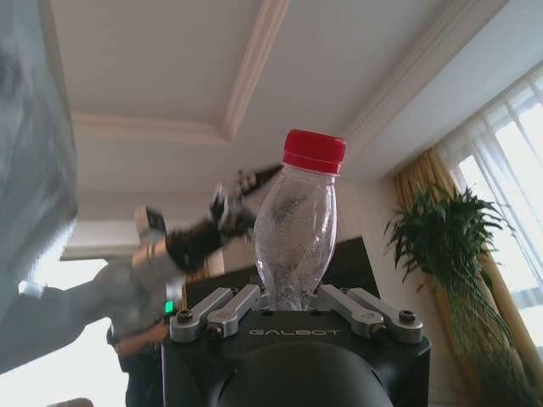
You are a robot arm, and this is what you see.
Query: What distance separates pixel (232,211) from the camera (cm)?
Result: 40.2 centimeters.
